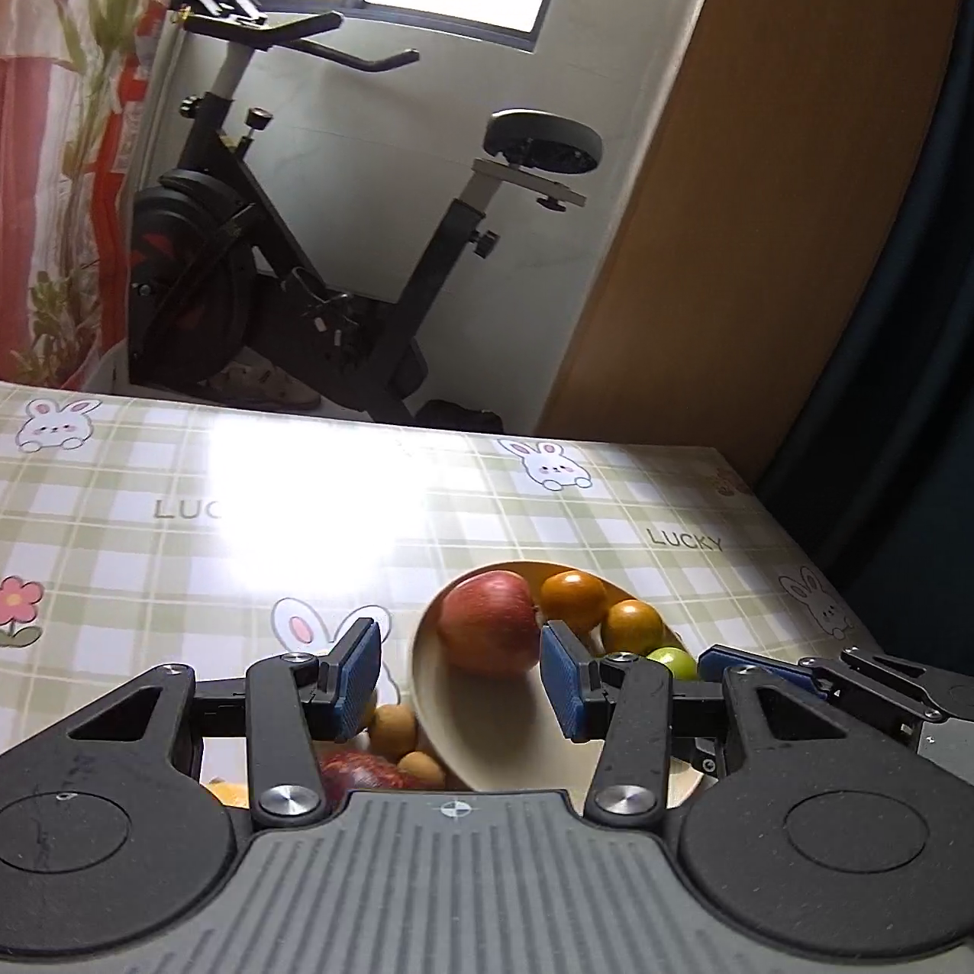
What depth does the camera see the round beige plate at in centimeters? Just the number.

30.5

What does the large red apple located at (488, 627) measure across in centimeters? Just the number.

5.5

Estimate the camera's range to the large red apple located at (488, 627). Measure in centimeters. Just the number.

30.3

